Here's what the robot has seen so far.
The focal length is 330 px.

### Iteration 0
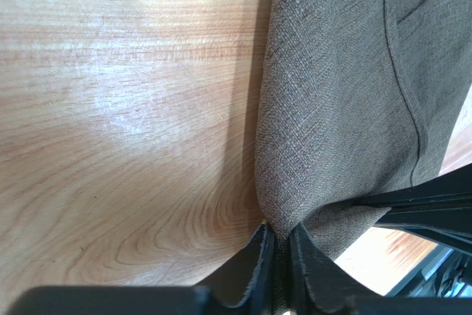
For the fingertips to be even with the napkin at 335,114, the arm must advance 44 millimetres.
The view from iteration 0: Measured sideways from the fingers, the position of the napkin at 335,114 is 25 millimetres right.

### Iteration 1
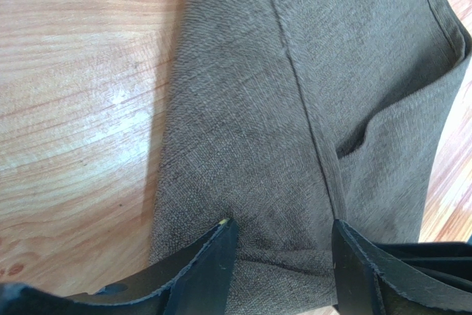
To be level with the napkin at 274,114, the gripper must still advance 48 millimetres.
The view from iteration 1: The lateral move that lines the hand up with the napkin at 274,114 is 4 millimetres left.

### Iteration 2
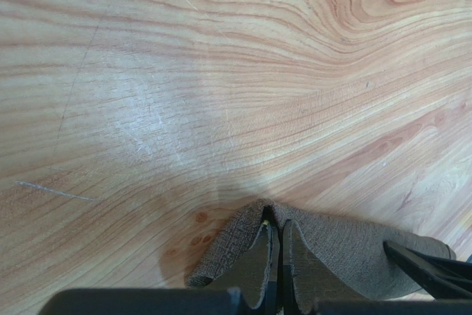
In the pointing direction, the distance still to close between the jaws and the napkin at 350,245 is 25 millimetres.
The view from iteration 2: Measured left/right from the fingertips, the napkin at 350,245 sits 43 millimetres right.
